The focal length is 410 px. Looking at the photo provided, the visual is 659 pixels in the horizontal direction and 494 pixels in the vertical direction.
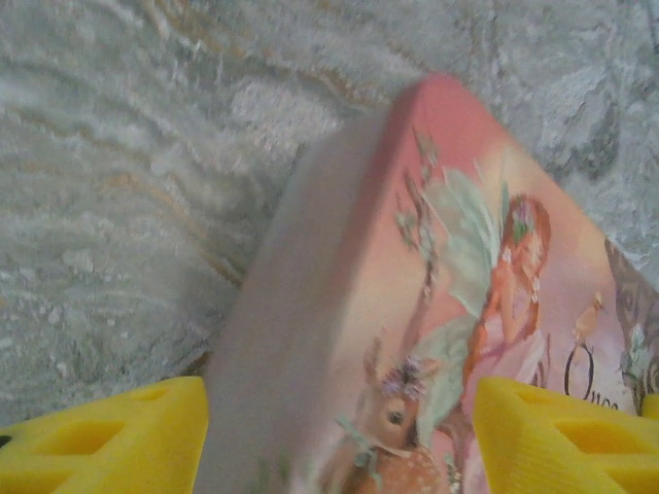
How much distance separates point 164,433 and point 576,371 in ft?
0.566

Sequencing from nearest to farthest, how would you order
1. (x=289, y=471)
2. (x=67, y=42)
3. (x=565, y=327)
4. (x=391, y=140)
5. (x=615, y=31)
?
(x=289, y=471) < (x=391, y=140) < (x=67, y=42) < (x=565, y=327) < (x=615, y=31)

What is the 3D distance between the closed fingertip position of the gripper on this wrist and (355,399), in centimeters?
1.9

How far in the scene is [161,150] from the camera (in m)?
0.165

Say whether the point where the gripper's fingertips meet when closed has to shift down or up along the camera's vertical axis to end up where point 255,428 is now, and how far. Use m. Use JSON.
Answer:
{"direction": "down", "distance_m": 0.018}

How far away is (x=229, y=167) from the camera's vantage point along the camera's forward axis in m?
0.181

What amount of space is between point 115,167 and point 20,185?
0.031 metres

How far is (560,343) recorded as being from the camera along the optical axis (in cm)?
16.9

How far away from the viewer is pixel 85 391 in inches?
5.77

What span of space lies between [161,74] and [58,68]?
36mm

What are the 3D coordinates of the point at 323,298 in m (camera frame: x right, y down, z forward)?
(-0.003, 0.015, 0.118)

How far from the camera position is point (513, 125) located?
30.5 centimetres

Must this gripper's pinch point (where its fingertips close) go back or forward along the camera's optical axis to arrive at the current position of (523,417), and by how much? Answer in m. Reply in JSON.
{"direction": "back", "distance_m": 0.022}

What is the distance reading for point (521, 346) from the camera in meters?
0.153

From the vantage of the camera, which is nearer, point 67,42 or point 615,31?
point 67,42

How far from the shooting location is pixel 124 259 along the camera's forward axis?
0.156 m

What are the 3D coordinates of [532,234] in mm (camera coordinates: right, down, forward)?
(79, -5, 161)

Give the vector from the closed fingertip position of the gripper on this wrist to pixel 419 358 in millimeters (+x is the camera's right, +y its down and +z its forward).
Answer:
(25, -1, 31)

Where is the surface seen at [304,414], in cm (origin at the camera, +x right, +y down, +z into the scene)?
(-0.8, 4.3, 10.5)

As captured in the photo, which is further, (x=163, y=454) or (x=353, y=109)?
(x=353, y=109)

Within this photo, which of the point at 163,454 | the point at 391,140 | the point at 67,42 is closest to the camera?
the point at 163,454

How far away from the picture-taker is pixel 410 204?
12.5 centimetres

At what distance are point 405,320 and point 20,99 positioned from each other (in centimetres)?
15.2

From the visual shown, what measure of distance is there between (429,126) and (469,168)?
0.072ft

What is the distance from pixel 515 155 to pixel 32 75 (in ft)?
0.591

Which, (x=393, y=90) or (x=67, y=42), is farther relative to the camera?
(x=393, y=90)

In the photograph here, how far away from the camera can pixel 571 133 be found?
35.4cm
